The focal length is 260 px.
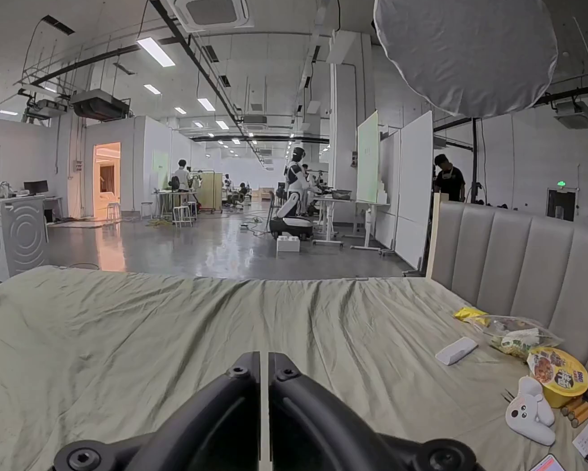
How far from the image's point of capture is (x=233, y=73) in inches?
251.66

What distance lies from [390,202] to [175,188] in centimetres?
474.5

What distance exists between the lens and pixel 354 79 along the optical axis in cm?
548.0

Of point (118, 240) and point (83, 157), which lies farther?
point (83, 157)

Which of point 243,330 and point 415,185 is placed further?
point 415,185

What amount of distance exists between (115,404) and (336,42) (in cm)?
488.7

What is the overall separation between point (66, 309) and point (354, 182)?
576.2cm

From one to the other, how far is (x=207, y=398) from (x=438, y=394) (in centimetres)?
51.4

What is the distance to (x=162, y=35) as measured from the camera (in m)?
3.38

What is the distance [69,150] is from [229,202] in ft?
16.33

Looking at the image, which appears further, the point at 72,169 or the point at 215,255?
the point at 72,169

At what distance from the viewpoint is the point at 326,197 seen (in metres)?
4.12

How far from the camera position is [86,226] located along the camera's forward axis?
4631 millimetres

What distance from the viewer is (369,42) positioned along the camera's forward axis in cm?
530.0

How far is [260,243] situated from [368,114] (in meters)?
4.18

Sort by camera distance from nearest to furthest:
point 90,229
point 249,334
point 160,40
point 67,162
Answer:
point 249,334 < point 160,40 < point 90,229 < point 67,162

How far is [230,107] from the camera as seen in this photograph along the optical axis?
23.172 feet

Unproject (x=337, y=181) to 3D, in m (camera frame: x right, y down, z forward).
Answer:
(1.011, -1.229, 5.725)

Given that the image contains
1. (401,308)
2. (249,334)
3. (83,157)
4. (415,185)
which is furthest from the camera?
(83,157)

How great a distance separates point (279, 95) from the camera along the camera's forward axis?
284.01 inches

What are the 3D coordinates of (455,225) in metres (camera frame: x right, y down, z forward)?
(0.640, -0.046, 0.889)

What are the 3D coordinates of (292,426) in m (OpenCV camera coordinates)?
(0.001, 0.061, 0.067)

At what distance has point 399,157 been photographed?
327.6 cm
